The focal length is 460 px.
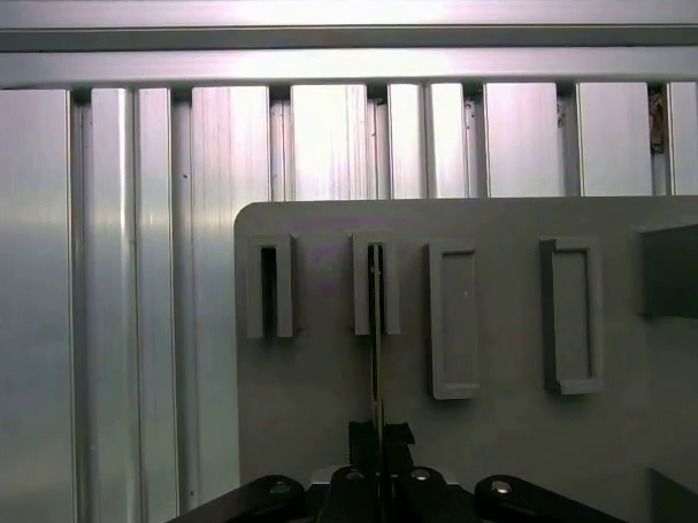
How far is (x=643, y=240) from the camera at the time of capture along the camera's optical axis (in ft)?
0.585

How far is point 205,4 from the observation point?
185mm

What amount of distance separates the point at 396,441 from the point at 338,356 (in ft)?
0.141

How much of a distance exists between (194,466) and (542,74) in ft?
0.704

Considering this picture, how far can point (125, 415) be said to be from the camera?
17.9cm

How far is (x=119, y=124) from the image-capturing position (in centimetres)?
18.3

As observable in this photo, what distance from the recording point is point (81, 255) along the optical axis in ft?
0.598

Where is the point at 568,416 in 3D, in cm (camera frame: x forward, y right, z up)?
(17.7, 8.6, -6.1)

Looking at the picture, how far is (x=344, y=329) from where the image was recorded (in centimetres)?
17.5

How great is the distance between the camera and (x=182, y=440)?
18.0cm

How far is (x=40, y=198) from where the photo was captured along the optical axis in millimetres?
181

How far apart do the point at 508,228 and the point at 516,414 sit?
73 millimetres

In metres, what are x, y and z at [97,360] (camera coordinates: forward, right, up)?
(0.180, -0.101, -0.039)

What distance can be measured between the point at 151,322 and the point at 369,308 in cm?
9.0

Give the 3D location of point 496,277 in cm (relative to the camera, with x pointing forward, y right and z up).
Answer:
(17.7, 5.7, -0.6)

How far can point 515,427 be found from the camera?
0.577 ft

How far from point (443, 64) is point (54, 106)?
6.25 inches
